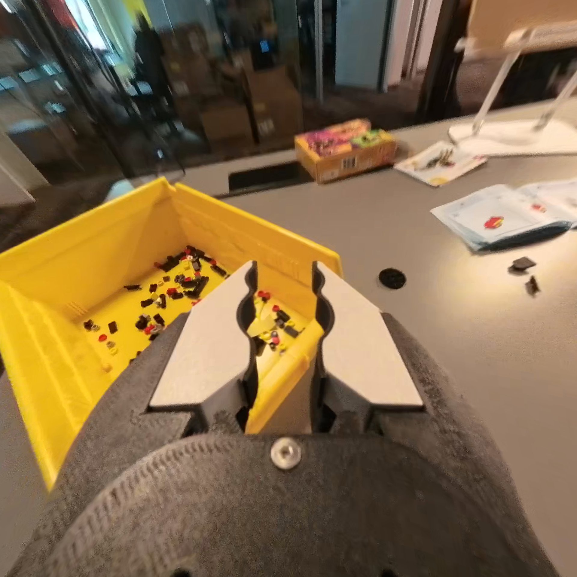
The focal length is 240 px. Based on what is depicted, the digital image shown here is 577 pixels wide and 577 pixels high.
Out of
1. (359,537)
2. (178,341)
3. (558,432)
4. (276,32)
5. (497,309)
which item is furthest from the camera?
(276,32)

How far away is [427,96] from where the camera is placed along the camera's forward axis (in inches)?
93.83

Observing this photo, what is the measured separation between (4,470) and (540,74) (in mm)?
3530

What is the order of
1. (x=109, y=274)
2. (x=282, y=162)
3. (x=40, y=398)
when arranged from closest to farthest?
(x=40, y=398) < (x=109, y=274) < (x=282, y=162)

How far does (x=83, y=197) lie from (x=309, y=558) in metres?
3.07

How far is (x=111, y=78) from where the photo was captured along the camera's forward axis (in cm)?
343.0

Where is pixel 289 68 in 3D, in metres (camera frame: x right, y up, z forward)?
(0.013, 2.043, 2.250)

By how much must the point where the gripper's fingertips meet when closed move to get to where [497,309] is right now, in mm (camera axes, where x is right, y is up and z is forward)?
(227, -38, 111)

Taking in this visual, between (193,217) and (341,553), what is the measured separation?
34.9 centimetres

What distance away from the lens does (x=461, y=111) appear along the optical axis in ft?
8.24

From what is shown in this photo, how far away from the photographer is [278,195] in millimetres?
467

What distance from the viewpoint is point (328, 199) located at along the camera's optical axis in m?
0.44

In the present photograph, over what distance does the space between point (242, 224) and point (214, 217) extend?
0.05 meters

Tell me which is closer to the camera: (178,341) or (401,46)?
(178,341)

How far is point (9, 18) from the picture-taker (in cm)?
245.9

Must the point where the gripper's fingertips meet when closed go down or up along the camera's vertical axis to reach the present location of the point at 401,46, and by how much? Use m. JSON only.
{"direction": "up", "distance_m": 3.222}

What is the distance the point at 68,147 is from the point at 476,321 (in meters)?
3.94

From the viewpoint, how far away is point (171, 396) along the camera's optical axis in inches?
2.54

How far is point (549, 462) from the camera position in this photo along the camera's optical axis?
0.18 metres

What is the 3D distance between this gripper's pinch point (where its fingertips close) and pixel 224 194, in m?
0.40

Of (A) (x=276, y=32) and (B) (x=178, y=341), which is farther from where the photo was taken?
(A) (x=276, y=32)

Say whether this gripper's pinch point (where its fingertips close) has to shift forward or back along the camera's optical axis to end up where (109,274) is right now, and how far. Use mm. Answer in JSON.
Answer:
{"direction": "forward", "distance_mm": 169}

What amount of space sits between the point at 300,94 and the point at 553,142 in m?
2.50

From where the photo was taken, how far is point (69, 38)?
125.54 inches

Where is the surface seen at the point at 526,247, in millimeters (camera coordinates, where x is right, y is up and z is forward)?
(310, 54, 316)

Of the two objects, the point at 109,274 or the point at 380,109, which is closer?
the point at 109,274

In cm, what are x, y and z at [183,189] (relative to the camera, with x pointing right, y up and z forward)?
(-13.2, 12.4, 30.3)
